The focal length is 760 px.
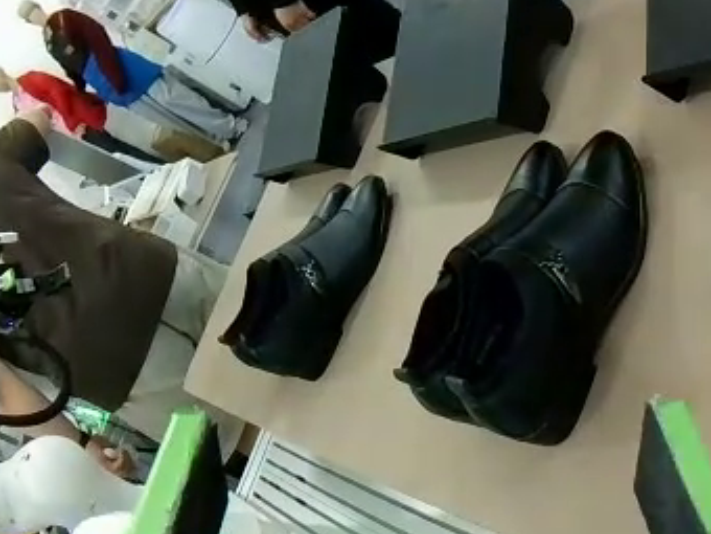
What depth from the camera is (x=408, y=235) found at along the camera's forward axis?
88.6cm

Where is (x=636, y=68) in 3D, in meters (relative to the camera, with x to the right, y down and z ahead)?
(0.269, -0.189, 0.674)

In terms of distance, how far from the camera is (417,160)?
94.3 cm

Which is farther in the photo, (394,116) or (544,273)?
(394,116)

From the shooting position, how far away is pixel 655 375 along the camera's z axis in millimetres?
519

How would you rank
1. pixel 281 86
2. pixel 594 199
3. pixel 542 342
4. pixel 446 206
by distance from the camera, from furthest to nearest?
1. pixel 281 86
2. pixel 446 206
3. pixel 594 199
4. pixel 542 342

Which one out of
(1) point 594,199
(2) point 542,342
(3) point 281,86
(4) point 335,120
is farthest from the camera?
(3) point 281,86

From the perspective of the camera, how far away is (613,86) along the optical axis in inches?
27.26

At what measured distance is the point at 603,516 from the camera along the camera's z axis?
0.50 m

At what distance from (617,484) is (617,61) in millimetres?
416

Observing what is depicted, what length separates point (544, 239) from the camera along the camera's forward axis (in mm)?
568

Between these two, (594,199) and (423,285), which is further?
(423,285)

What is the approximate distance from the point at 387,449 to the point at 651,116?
0.41m

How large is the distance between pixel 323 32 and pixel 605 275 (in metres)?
0.72

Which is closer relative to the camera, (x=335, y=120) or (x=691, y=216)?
(x=691, y=216)

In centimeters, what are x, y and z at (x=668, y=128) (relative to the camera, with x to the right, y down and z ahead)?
(27.0, -11.8, 61.0)

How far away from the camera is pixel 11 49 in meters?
4.78

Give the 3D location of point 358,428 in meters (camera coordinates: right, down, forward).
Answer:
(0.002, 0.172, 0.799)

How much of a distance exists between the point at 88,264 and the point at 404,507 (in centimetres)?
78.7

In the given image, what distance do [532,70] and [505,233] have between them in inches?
8.80

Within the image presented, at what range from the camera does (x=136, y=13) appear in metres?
4.50

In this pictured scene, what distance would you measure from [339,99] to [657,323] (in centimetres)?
66.9

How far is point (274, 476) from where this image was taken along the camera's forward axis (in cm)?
118.0
